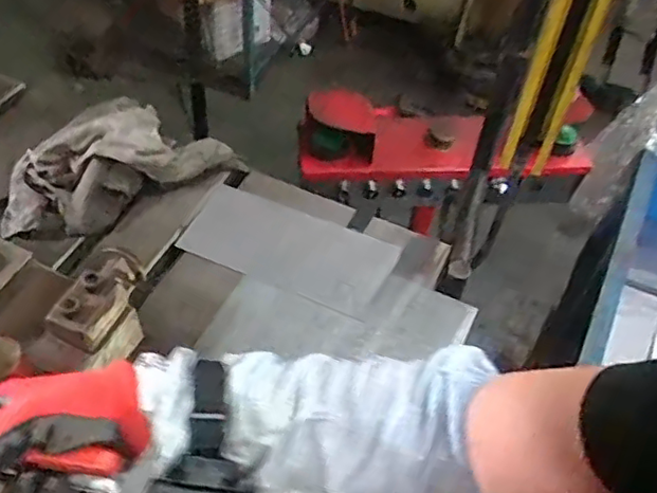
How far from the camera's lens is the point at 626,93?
100.67 inches

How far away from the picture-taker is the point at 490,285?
196.5 cm

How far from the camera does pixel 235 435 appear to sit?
39.8cm

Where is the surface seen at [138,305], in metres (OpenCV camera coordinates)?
(-0.232, 0.071, 0.786)

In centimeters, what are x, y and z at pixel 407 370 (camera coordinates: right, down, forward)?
(5.0, 7.9, 42.2)

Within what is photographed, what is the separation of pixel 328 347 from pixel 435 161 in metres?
0.652

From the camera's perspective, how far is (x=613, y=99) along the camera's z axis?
2514 mm

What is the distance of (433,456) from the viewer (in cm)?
40.1

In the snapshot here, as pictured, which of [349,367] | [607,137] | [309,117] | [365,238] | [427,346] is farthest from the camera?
[607,137]

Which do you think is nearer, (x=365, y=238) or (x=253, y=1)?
(x=365, y=238)

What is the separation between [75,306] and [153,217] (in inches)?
12.41

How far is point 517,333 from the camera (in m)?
2.049

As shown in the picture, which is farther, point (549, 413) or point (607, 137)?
point (607, 137)

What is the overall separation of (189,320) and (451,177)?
725mm

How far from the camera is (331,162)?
126.5 cm

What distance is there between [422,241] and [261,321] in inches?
9.49

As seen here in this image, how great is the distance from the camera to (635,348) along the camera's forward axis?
1506 mm

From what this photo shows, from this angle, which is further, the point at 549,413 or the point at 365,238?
the point at 365,238

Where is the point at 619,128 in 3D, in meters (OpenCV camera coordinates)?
(0.662, -0.269, 1.546)

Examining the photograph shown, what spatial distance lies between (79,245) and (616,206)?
1194mm

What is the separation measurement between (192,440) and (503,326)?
175.7cm

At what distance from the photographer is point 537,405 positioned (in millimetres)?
386

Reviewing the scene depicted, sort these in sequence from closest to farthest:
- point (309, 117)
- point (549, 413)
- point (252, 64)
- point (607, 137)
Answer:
point (549, 413) → point (309, 117) → point (607, 137) → point (252, 64)
